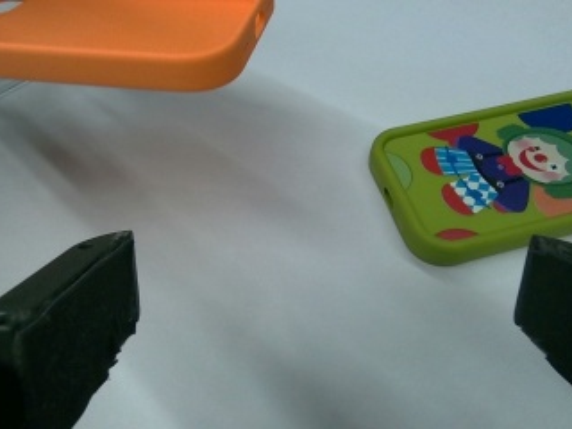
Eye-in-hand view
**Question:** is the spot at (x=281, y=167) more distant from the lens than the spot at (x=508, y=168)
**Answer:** Yes

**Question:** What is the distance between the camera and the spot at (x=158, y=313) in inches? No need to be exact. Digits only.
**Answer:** 6

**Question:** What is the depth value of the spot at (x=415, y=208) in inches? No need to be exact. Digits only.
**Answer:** 7

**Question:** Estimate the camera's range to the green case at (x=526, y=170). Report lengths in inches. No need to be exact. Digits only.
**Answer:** 7

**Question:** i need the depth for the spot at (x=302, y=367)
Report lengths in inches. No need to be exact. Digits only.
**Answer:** 6

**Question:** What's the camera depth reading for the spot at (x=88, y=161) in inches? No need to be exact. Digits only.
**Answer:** 9

